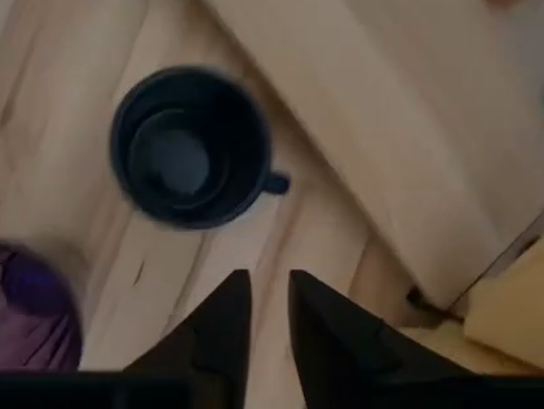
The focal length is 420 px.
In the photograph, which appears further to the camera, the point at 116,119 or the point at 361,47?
the point at 361,47

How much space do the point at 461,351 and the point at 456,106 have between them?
20.0cm

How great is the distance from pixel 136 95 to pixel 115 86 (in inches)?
3.49

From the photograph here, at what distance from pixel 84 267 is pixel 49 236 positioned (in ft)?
0.112

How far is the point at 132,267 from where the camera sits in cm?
31.7

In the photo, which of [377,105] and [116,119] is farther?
[377,105]

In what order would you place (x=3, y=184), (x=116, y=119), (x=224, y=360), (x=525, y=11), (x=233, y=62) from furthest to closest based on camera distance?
(x=525, y=11), (x=233, y=62), (x=3, y=184), (x=116, y=119), (x=224, y=360)

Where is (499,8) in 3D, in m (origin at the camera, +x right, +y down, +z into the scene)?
(0.224, -0.194, 0.439)

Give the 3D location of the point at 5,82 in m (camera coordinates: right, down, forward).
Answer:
(-0.189, -0.087, 0.284)

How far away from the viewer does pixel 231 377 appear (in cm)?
6.2

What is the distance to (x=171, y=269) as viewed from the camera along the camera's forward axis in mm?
327

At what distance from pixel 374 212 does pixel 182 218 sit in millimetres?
163

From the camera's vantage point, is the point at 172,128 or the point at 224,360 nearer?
the point at 224,360

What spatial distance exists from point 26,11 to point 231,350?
0.322 meters

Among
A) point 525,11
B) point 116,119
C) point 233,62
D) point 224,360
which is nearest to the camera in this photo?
point 224,360

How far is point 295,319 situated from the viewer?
9.5 centimetres

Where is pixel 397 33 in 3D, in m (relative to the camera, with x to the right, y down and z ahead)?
(0.101, -0.139, 0.353)

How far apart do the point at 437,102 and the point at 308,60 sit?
11.9 centimetres

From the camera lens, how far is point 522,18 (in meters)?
0.449

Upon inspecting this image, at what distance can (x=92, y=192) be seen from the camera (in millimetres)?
306

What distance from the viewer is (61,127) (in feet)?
0.978

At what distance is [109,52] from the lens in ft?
1.010

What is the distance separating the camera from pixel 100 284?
309 mm
